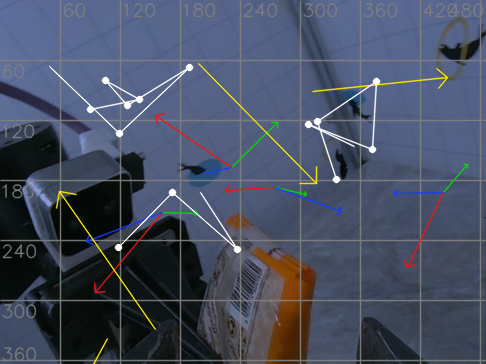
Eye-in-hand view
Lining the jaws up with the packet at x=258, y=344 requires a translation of 0.3 centimeters left and 2.5 centimeters down.
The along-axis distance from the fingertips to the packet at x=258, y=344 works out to 2.1 centimeters.
